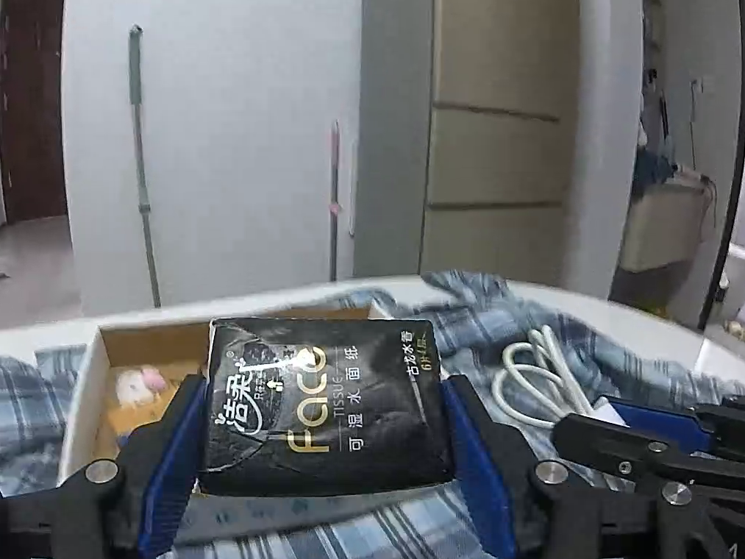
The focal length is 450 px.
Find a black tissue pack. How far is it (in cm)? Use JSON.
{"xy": [316, 407], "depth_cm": 10.7}
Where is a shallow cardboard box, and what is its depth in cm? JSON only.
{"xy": [177, 348], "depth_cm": 35.4}
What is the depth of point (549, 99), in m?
1.096
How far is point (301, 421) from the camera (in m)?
0.105
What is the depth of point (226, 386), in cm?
10.9
